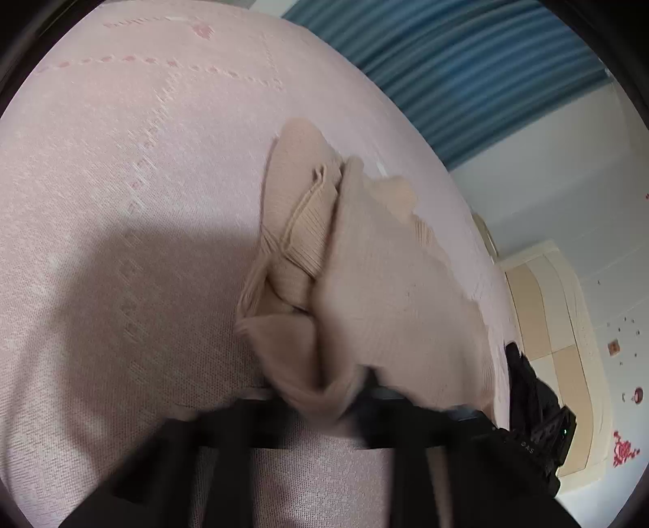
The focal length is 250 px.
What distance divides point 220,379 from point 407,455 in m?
0.083

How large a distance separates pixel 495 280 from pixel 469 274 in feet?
2.212

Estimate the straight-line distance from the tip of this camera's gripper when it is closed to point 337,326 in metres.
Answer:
0.017

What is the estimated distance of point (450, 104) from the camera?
1.371 meters

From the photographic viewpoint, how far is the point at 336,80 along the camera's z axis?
0.472 meters

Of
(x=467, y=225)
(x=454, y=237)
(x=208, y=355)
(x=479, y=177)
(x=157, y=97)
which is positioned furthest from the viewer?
(x=479, y=177)

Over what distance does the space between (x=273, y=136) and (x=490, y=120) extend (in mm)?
2144

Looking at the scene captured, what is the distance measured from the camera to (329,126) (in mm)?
294

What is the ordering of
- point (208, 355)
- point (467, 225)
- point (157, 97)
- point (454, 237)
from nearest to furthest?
point (208, 355) < point (157, 97) < point (454, 237) < point (467, 225)

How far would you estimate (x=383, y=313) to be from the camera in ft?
0.559

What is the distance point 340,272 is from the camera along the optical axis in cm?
16.4

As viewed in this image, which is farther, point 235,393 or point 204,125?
point 204,125

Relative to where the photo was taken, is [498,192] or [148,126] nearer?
[148,126]

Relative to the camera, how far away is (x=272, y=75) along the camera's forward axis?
0.258m

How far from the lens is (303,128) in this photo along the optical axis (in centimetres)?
22.6

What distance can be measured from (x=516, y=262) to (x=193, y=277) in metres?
2.150

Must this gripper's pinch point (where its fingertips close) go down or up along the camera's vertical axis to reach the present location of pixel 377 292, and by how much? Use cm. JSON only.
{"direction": "up", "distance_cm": 2.7}

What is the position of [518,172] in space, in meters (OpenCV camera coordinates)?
(1.769, -0.977, 1.540)

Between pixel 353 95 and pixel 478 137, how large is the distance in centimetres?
171.4

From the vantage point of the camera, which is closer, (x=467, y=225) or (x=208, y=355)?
(x=208, y=355)

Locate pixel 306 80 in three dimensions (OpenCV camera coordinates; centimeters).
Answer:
(-2.4, -35.1, 33.2)

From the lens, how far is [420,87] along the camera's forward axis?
4.433 feet

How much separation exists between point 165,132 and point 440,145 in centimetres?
214.4

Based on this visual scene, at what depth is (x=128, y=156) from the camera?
98mm

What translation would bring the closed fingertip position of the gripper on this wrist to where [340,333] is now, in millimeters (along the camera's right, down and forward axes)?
(11, -6, 7)

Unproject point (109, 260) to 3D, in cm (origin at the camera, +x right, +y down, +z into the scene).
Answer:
(-9.3, -1.0, 8.0)

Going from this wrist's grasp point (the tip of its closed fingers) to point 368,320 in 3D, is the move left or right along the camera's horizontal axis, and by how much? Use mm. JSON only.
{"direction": "right", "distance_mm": 32}
